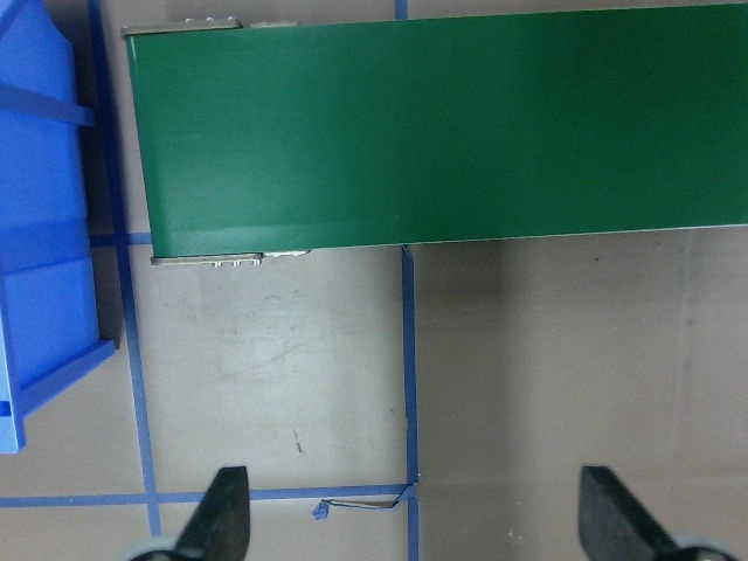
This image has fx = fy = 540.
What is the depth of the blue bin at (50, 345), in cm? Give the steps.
Real size ≈ 26.6 cm
Opposite edges: (56, 29), (56, 394)
Size in pixels = 394 - 29 = 365 px
Distance from the camera = focal length × real size / size in pixels = 540 × 26.6 / 365 = 39.4 cm
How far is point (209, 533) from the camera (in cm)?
11.2
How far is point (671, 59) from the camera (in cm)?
36.9
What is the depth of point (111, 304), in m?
0.465
